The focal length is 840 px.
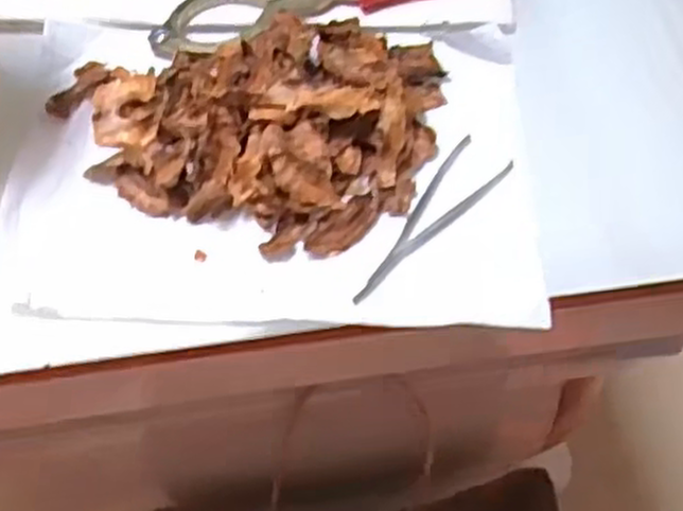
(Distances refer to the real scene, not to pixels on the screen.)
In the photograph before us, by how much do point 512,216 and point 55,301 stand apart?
0.532 ft

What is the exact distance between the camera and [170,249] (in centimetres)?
29.4

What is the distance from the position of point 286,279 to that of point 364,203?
3.9 cm

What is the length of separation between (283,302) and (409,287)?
4.3 cm

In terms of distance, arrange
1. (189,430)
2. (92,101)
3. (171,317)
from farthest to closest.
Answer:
(189,430) → (92,101) → (171,317)

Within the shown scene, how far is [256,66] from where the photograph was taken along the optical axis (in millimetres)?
304

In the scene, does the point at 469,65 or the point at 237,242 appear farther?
the point at 469,65

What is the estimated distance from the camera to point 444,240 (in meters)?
0.299

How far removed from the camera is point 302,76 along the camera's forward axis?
0.301m

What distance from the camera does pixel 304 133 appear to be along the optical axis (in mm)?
293

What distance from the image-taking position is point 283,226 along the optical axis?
0.980ft

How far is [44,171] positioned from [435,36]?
0.165 meters

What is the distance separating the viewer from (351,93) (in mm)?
299

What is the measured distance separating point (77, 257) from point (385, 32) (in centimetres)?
15.6

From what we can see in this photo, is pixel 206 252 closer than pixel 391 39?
Yes

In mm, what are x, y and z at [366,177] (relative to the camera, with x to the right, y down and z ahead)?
(9, -28, 304)

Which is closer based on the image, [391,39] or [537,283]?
[537,283]

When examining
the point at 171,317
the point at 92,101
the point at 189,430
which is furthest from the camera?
the point at 189,430

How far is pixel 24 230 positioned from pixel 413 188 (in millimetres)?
139

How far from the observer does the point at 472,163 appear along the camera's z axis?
1.027 ft

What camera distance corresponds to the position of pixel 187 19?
1.129 feet

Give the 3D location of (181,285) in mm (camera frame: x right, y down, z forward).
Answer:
(-55, 10, 287)

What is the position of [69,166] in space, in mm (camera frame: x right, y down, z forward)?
(-102, -33, 308)
